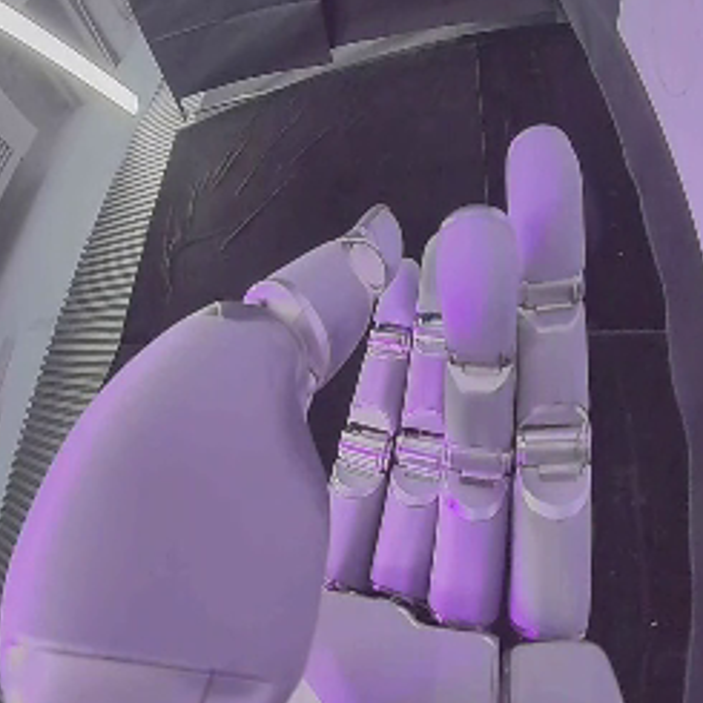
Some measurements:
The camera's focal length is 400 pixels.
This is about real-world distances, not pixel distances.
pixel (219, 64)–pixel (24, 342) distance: 119 centimeters
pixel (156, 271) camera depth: 115 centimeters
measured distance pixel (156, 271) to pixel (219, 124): 51 centimeters
